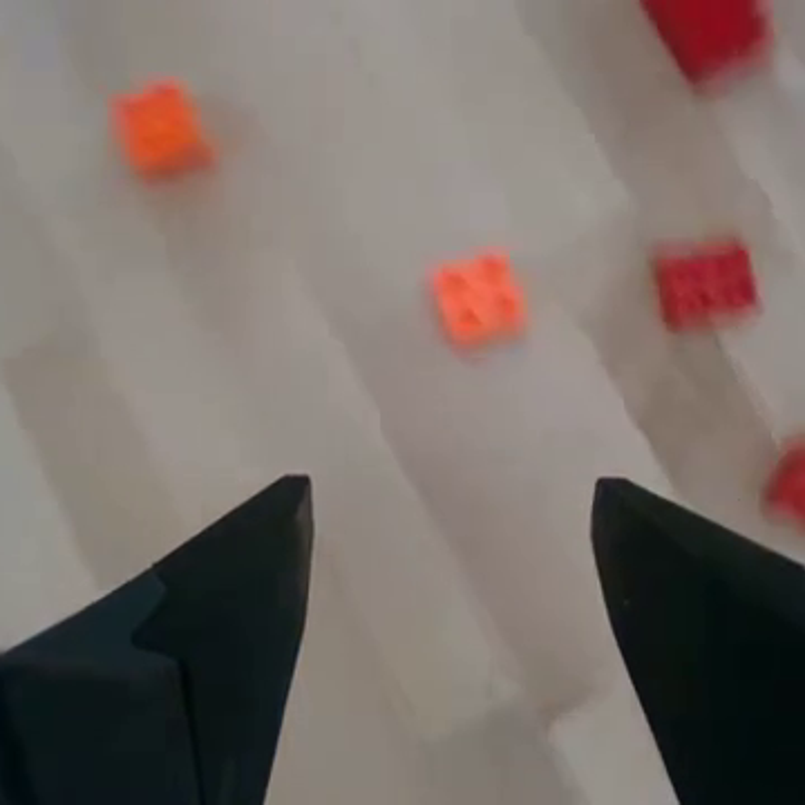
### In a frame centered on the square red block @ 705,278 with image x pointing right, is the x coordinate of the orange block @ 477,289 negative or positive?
negative

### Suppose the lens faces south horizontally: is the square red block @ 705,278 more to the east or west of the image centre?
west

